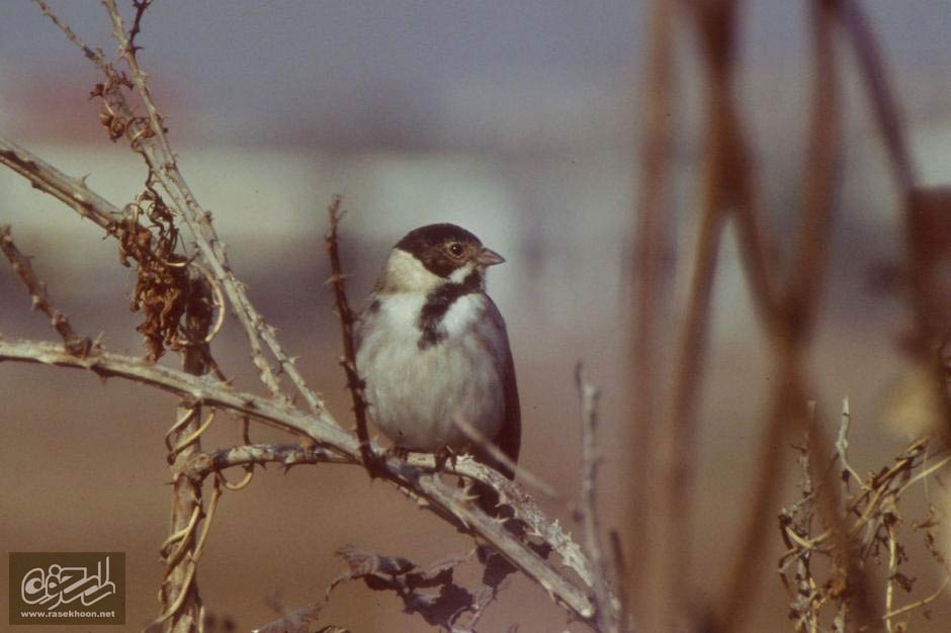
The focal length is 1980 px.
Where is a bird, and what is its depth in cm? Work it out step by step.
Position in the image: (438, 349)
Edges: (418, 228), (483, 505)
Apparent span = √((483 - 418)² + (505 - 228)²) = 285 px
Real span ≈ 9.3 cm
Distance from the camera = focal length × real span / apparent span = 1980 × 9.3 / 285 = 64.6 cm
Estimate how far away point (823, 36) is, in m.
0.288
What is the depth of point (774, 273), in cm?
28.8
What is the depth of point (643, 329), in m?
0.289
